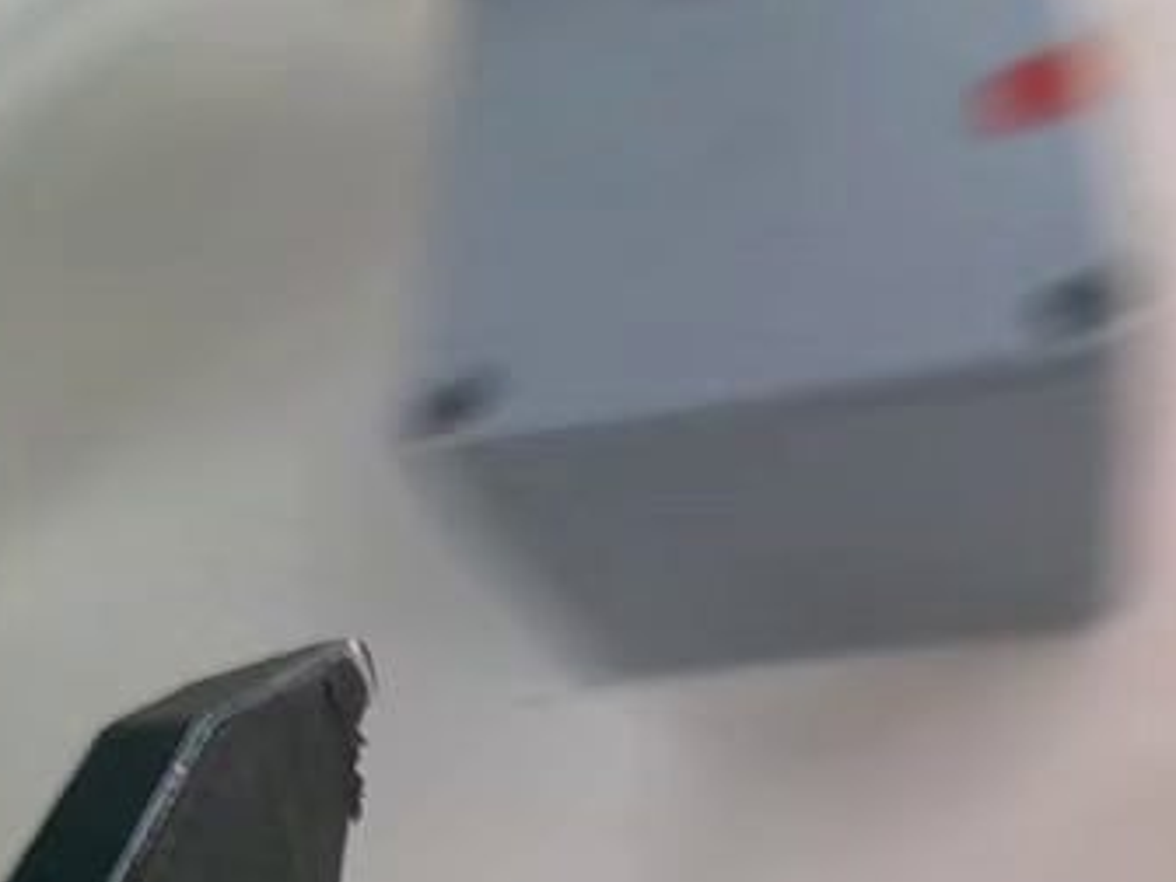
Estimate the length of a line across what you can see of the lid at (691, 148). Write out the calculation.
Actual size ≈ 6.5 cm
Endpoints: (446, 182), (1084, 96)
Size in the image = √((1084 - 446)² + (182 - 96)²) = 644 px
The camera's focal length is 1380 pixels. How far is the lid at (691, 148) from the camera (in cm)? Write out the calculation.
Distance = focal length × actual size / size in the image = 1380 × 6.5 / 644 = 13.9 cm
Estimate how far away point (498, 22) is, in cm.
15.5
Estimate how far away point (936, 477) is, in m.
0.136
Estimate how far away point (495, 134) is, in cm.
14.6
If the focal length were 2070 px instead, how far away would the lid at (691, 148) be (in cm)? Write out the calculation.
Distance = focal length × actual size / size in the image = 2070 × 6.5 / 644 = 20.9 cm
